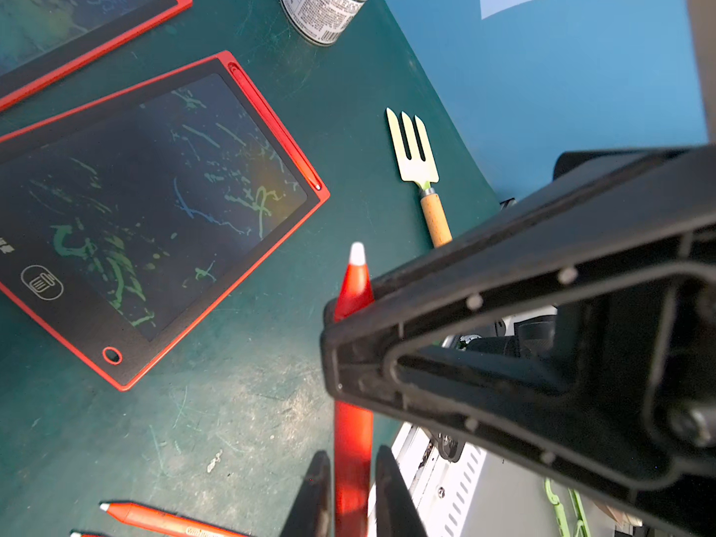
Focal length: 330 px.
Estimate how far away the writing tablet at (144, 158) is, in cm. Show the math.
Physical size ≈ 21.9 cm
Edges: (4, 293), (240, 66)
Apparent size = √((240 − 4)² + (293 − 66)²) = 327 px
Distance from the camera = focal length × physical size / apparent size = 330 × 21.9 / 327 = 22.1 cm
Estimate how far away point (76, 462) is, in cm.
18.0
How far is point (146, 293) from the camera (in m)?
0.21
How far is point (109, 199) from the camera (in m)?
0.21
